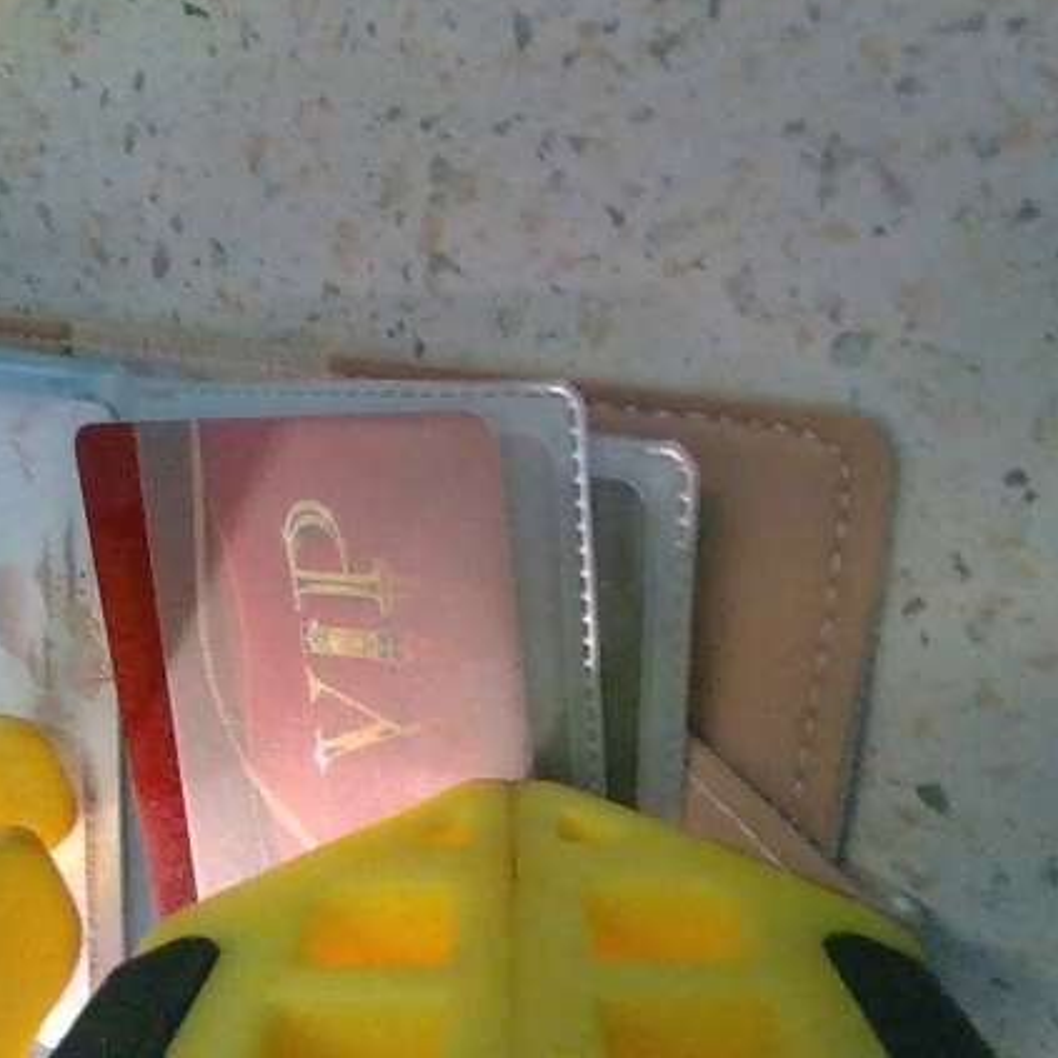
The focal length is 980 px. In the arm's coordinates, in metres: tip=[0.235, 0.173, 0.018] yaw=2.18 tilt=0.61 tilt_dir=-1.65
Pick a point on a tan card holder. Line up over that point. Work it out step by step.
Tan card holder: at (796, 481)
Going straight down, the gripper lands at: (568, 789)
Gap right in the image ≈ 0.023 m
Gap up in the image ≈ 0.034 m
Image right, in the arm's axes = (cos(yaw), sin(yaw)) = (cos(2.18), sin(2.18)) = (-0.572, 0.820)
Image up, in the arm's axes = (-sin(yaw), cos(yaw)) = (-0.820, -0.572)
Move = gap right × image right + gap up × image up = 0.023 × (-0.572, 0.820) + 0.034 × (-0.820, -0.572) = (-0.041, -0.001) m
Target = tip + move = (0.235, 0.173) + (-0.041, -0.001) = (0.194, 0.172) m
Distance to move = √((-0.041)² + (-0.001)²) = 0.041 m
Lined up before moving (within 0.02 m)? 0.041 ≥ 0.02, so no
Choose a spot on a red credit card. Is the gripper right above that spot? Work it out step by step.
Red credit card: at (318, 676)
Going straight down, the gripper lands at: (568, 789)
Gap right in the image ≈ -0.022 m
Gap up in the image ≈ 0.013 m
Image right, in the arm's axes = (cos(yaw), sin(yaw)) = (cos(2.18), sin(2.18)) = (-0.572, 0.820)
Image up, in the arm's axes = (-sin(yaw), cos(yaw)) = (-0.820, -0.572)
Move = gap right × image right + gap up × image up = -0.022 × (-0.572, 0.820) + 0.013 × (-0.820, -0.572) = (0.002, -0.025) m
Target = tip + move = (0.235, 0.173) + (0.002, -0.025) = (0.237, 0.148) m
Distance to move = √(0.002² + (-0.025)²) = 0.025 m
Lined up (within 0.02 m)? 0.025 ≥ 0.02, so no
